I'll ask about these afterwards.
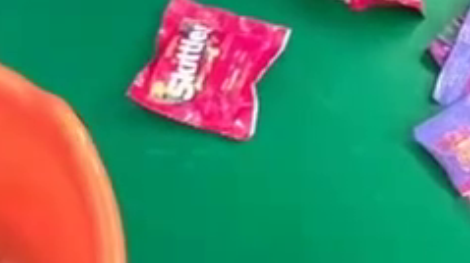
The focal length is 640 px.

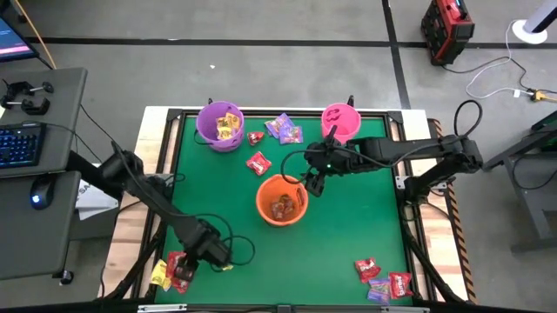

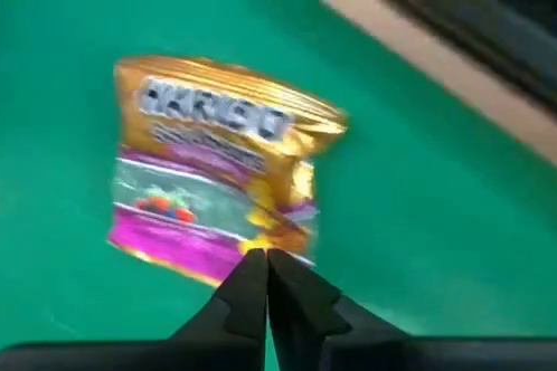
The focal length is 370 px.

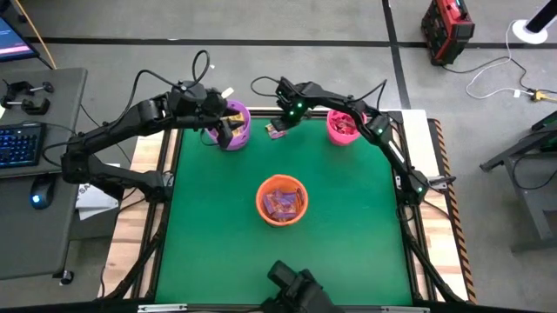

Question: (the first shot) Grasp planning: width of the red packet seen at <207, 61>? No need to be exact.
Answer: 6 centimetres

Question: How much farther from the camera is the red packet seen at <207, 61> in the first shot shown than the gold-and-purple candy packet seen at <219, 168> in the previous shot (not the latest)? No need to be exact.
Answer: 25 centimetres

